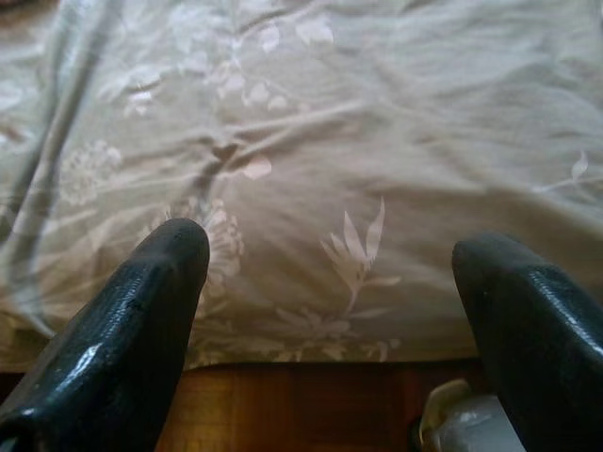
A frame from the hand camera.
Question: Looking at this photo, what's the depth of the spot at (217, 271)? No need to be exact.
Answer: 11 inches

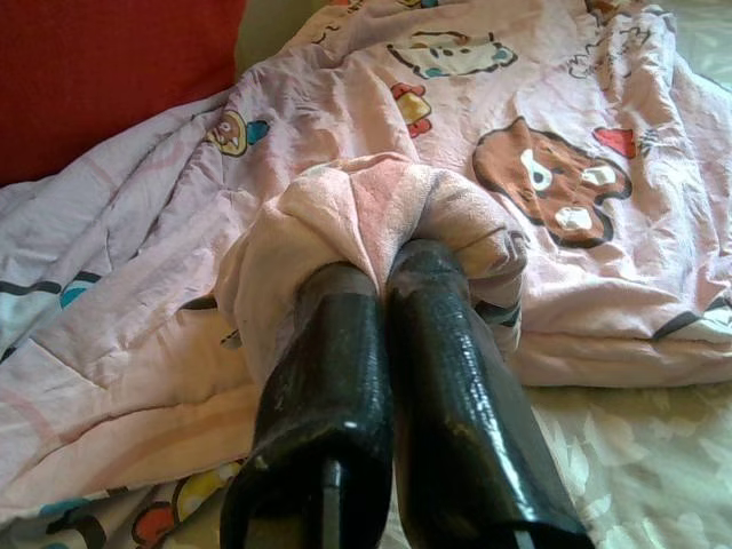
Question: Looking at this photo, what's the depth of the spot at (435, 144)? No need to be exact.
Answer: 23 inches

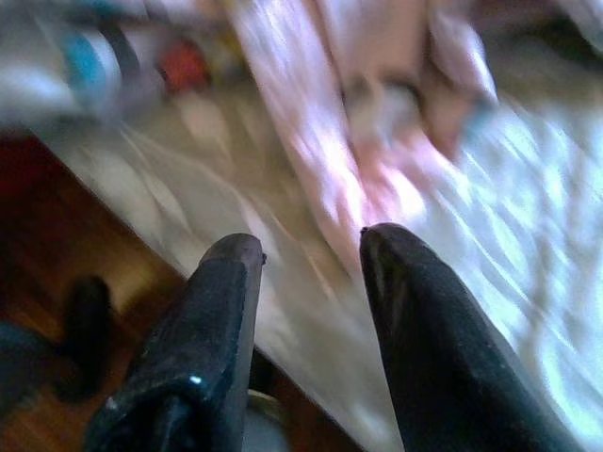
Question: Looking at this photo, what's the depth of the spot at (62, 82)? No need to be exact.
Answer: 9 inches

